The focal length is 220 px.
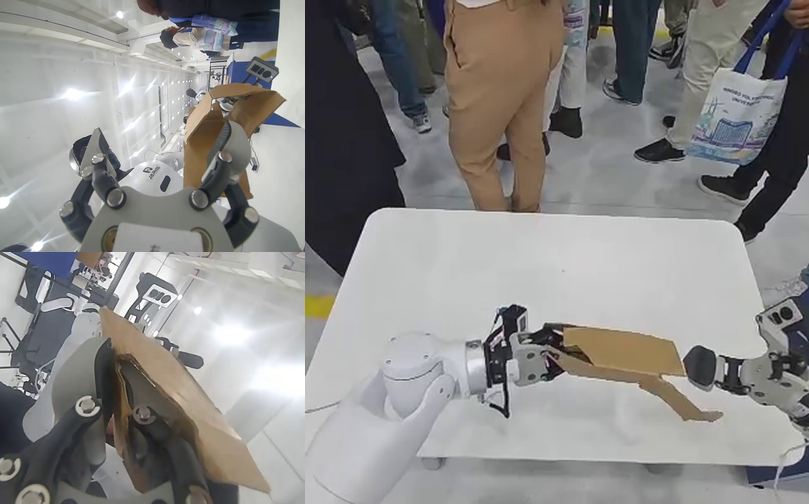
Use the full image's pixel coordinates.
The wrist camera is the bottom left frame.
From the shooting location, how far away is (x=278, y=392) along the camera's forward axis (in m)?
5.299

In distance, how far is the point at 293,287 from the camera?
5.475m

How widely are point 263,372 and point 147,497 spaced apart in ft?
19.649

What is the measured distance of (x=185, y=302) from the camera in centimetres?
722.1

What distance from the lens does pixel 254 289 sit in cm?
596.7

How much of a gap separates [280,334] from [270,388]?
1.296m

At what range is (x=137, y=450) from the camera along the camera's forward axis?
0.094 meters

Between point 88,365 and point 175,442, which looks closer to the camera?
point 175,442

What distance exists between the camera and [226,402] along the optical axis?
583.4 cm

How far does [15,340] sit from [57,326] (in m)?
0.767

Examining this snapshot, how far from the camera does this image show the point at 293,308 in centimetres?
536.9

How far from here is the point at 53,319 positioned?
11.662ft

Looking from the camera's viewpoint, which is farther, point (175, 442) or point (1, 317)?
point (1, 317)

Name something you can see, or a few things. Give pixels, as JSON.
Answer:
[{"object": "carton", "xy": [193, 415]}]

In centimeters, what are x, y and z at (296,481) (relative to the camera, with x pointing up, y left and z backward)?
(-209.0, -292.6, -490.4)

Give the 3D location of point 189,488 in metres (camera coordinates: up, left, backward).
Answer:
(-0.032, -0.010, -0.067)

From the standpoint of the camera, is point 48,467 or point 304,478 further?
point 304,478

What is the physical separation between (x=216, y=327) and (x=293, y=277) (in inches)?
81.63
